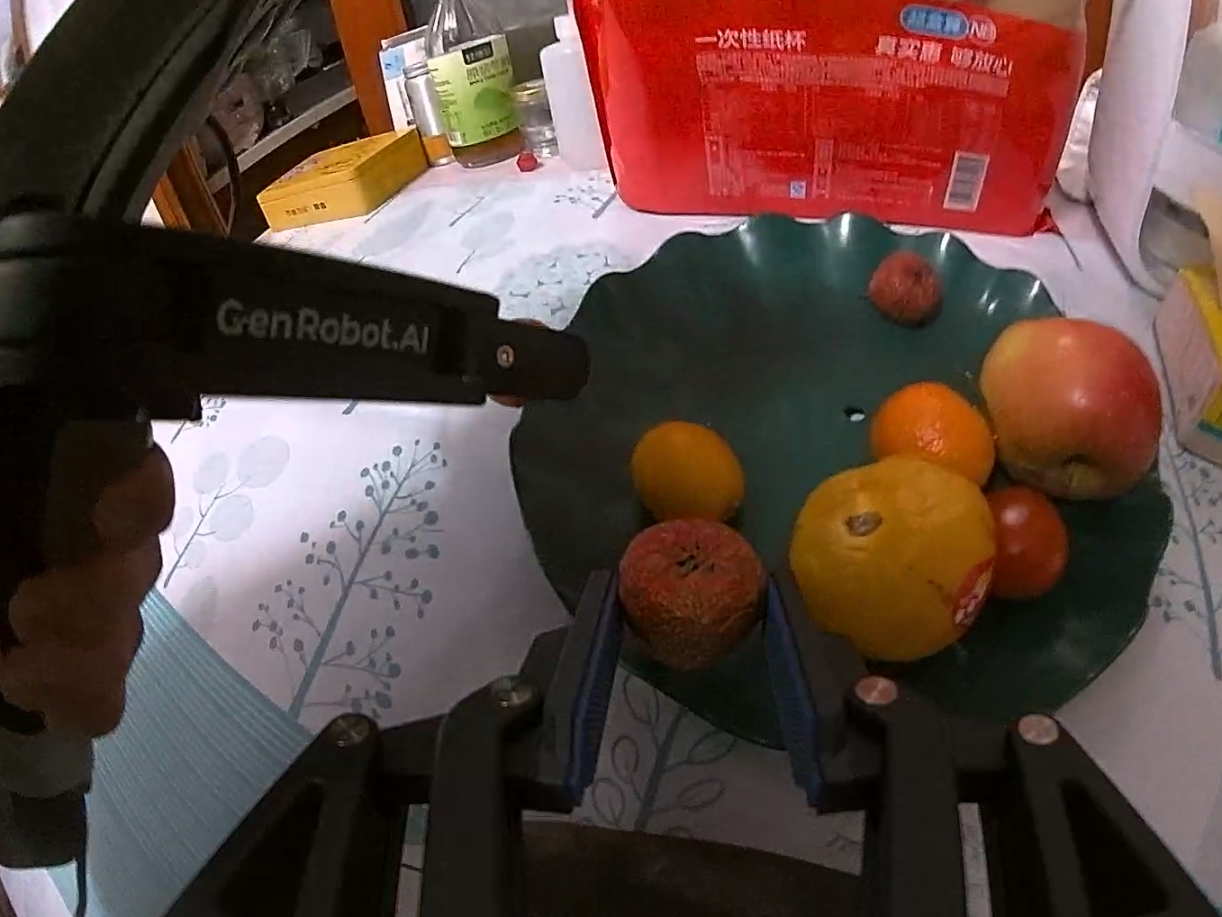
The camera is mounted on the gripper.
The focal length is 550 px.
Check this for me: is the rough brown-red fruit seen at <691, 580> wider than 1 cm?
yes
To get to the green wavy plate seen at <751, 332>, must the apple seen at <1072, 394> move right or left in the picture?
left
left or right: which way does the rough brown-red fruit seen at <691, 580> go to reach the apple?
right
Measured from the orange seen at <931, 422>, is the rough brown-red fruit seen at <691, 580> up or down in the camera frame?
down
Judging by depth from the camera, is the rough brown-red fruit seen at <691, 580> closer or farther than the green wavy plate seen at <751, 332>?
closer
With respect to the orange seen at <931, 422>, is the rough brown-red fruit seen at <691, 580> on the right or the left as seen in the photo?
left
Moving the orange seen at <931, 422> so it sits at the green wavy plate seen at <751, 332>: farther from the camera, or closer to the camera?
farther
